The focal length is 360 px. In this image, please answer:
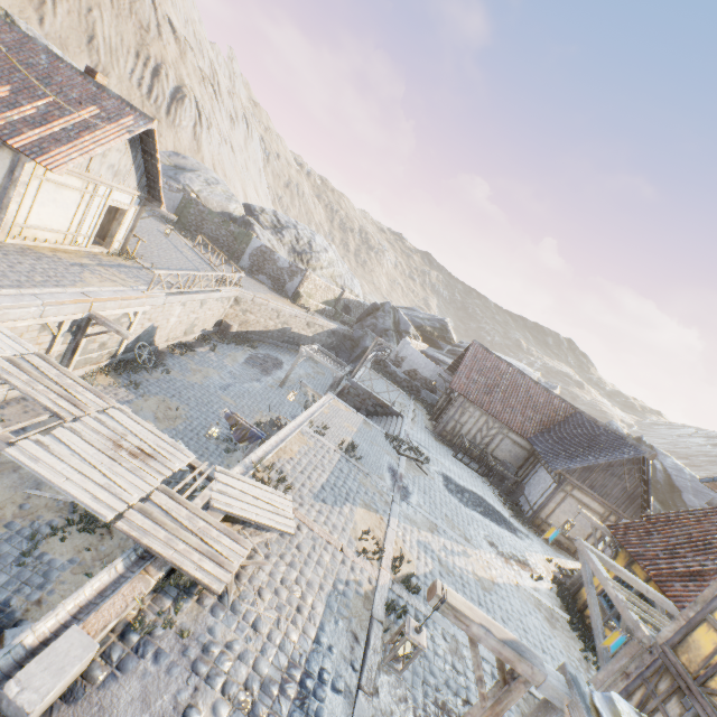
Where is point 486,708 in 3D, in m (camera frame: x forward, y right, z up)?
(4.30, 1.54, -4.20)

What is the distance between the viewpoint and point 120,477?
6426 mm

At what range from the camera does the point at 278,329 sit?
96.9ft

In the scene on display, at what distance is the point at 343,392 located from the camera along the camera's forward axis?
2209cm

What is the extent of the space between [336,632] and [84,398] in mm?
6879

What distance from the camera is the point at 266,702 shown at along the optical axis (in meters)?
4.97

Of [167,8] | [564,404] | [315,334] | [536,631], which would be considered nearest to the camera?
[536,631]

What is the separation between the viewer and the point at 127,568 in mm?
5414

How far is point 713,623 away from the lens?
6.06m

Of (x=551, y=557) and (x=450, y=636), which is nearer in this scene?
(x=450, y=636)

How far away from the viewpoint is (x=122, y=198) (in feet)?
50.8

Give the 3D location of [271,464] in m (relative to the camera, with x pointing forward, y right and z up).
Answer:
(9.45, -2.29, -2.79)

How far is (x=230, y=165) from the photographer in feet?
212

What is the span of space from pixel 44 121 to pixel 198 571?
14688mm

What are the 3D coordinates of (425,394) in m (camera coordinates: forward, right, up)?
(27.44, 5.10, -2.79)

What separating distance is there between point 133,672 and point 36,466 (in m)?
3.40

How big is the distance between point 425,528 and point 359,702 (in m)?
6.28

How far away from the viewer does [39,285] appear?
10.8m

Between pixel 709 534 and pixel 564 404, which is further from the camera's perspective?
pixel 564 404

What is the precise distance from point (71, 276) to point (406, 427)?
15.9 m

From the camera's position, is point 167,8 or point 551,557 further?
point 167,8

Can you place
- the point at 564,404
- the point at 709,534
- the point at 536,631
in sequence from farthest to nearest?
1. the point at 564,404
2. the point at 709,534
3. the point at 536,631

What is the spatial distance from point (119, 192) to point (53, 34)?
4571cm
